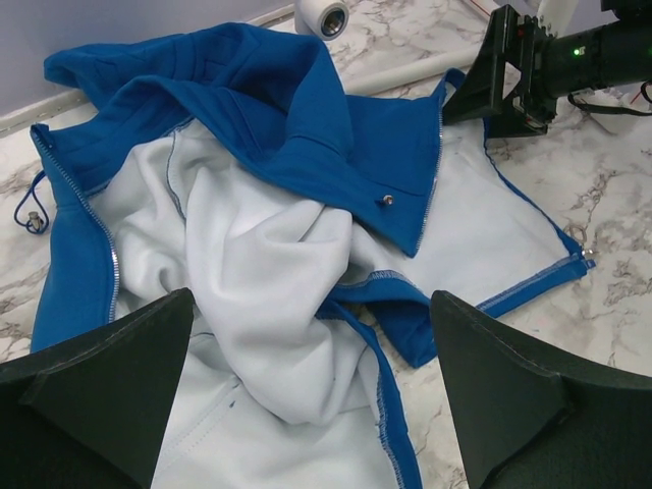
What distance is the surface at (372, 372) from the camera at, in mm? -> 319 millimetres
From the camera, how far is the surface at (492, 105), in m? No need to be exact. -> 0.39 metres
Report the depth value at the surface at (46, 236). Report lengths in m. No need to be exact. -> 0.41 metres
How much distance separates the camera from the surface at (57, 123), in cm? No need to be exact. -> 49 centimetres
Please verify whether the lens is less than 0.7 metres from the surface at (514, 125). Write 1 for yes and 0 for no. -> 1
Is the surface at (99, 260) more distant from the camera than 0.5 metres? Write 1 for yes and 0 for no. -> 0
